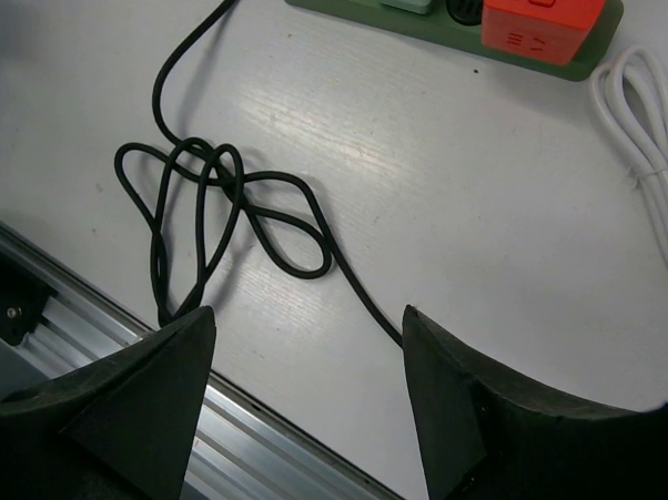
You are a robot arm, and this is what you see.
- Were the green power strip and the red adapter swapped, would the camera then see the red adapter to the left or right of the green power strip?
- left
- In a horizontally flipped, selfie-style version of this photo, is the red adapter on the left or right?
- left
- With pixel x growing to the right, is the green power strip's x-coordinate larger or smaller than the gripper's in the camera image?
- larger
